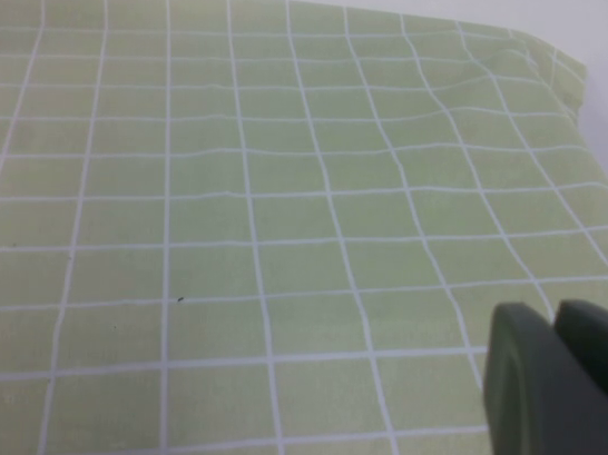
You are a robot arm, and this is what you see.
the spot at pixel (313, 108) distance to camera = 48.0 cm
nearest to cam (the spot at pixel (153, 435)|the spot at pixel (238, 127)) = The spot at pixel (153, 435)
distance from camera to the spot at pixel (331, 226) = 39.1 cm
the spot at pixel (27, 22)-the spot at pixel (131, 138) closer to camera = The spot at pixel (131, 138)
